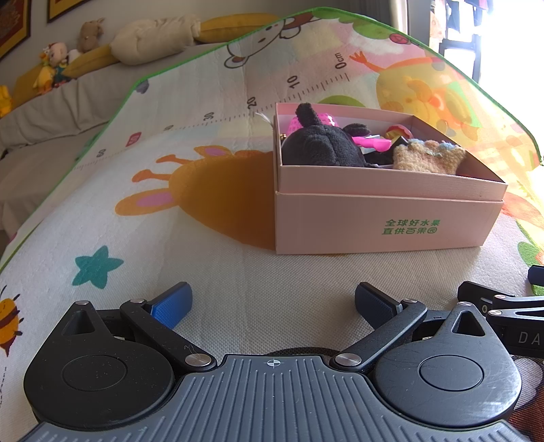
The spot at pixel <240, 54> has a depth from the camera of 0.54 metres.
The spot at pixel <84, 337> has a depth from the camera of 0.06 metres.
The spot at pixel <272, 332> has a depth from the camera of 0.13 metres.
